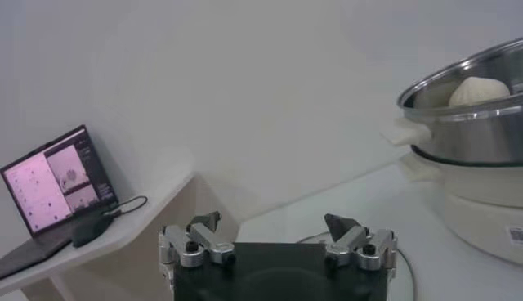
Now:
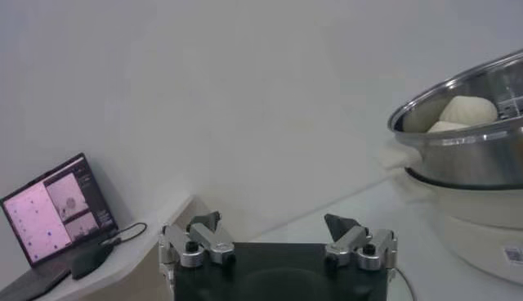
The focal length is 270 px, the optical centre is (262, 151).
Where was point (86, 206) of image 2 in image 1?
[86, 179]
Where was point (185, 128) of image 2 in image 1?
[189, 104]
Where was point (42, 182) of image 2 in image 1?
[42, 153]
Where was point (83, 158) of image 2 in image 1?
[84, 130]
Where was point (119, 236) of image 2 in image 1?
[120, 209]
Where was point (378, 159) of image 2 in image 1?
[386, 136]
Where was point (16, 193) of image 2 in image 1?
[17, 163]
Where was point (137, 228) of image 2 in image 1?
[138, 201]
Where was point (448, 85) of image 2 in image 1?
[462, 66]
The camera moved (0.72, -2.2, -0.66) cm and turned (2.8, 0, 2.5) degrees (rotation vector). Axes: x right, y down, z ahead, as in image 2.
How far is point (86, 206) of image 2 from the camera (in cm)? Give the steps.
In image 1: (86, 179)
Lens distortion: small
Without the rotation = (86, 179) rotated by (-2.8, 0, -2.5) degrees = (86, 200)
Disparity in y = 200 − 206 = -6 px, too small to triangulate
Depth by eye ≈ 82.2 cm
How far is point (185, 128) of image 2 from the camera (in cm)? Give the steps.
In image 1: (189, 104)
Lens distortion: small
Without the rotation = (189, 104) rotated by (-2.8, 0, -2.5) degrees = (188, 121)
Disparity in y = 121 − 128 = -7 px, too small to triangulate
Depth by eye ≈ 77.1 cm
